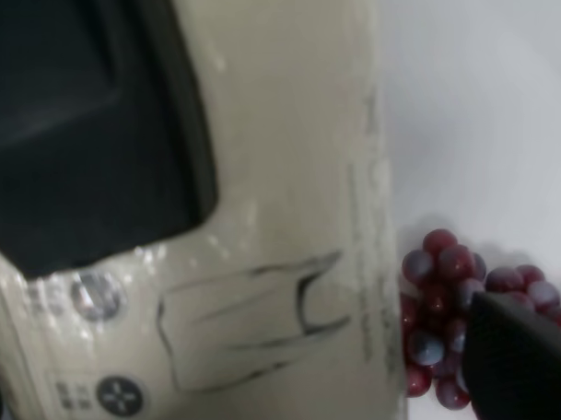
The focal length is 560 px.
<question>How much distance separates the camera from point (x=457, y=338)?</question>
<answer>0.283 metres</answer>
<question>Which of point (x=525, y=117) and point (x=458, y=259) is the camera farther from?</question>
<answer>Point (x=525, y=117)</answer>
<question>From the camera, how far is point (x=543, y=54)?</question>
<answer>0.357 metres</answer>
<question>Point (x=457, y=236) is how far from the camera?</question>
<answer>0.335 metres</answer>
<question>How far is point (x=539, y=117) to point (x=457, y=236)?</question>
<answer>0.090 metres</answer>
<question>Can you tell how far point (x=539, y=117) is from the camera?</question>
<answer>0.348 metres</answer>
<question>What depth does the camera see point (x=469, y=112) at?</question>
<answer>0.354 metres</answer>
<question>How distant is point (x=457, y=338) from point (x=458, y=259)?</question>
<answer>0.041 metres</answer>
